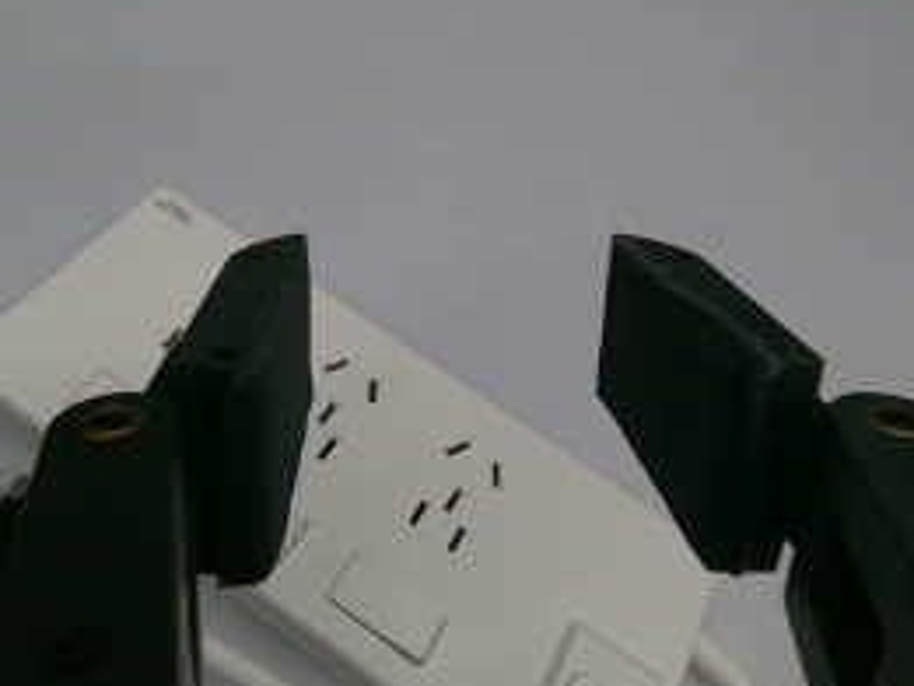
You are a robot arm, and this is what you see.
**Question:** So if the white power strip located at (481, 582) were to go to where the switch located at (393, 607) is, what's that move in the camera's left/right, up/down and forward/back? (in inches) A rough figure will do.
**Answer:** left: 1, down: 0, back: 0

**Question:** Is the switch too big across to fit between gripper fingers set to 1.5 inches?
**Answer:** no

